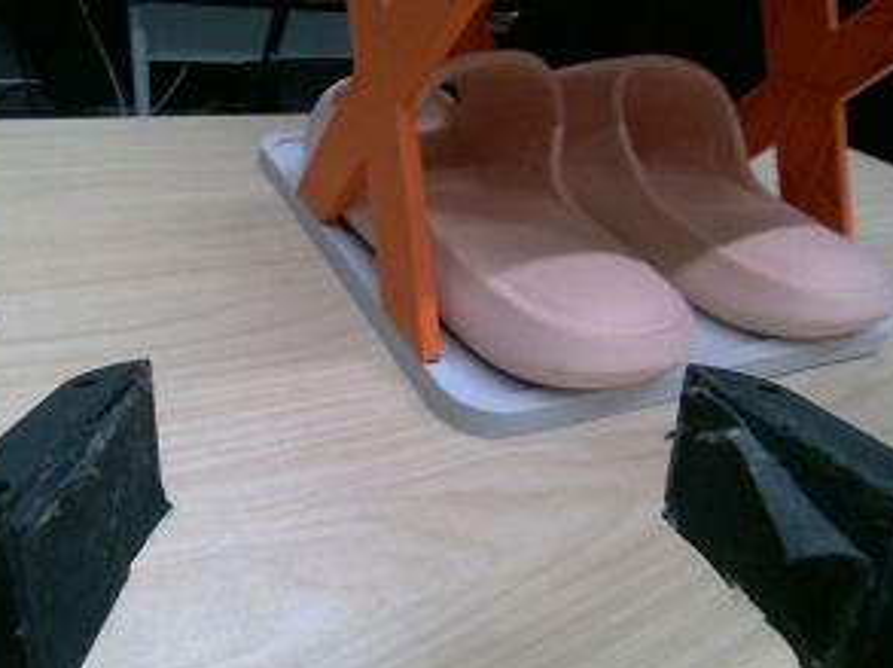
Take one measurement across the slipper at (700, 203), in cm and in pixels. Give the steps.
Physical span ≈ 16.6 cm
Edges: (576, 65), (821, 337)
Apparent span = √((821 - 576)² + (337 - 65)²) = 366 px
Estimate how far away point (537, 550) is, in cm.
19.3
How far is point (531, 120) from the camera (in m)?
0.311
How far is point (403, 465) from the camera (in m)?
0.213
